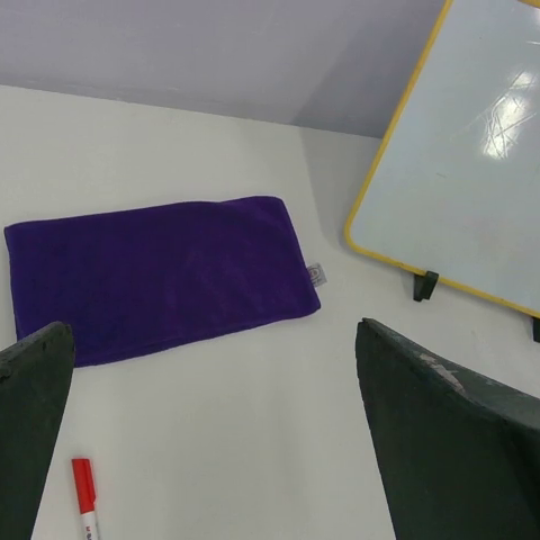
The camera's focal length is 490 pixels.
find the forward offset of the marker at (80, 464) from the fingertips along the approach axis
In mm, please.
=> 44 mm
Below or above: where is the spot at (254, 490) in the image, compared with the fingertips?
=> Below
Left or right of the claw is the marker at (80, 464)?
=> Left
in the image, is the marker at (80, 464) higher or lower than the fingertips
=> Lower
